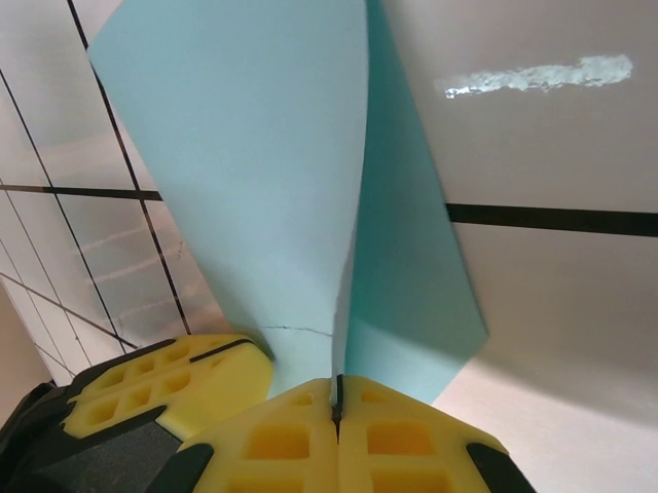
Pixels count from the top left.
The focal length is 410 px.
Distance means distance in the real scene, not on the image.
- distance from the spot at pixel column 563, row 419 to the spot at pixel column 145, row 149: 0.150 m
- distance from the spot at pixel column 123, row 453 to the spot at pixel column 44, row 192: 0.188 m
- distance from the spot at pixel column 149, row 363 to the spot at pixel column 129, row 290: 0.078 m
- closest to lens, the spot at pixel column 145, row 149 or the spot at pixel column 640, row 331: The spot at pixel column 640, row 331
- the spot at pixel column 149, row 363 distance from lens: 0.153 m
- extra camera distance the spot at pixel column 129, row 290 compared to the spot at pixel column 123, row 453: 0.101 m
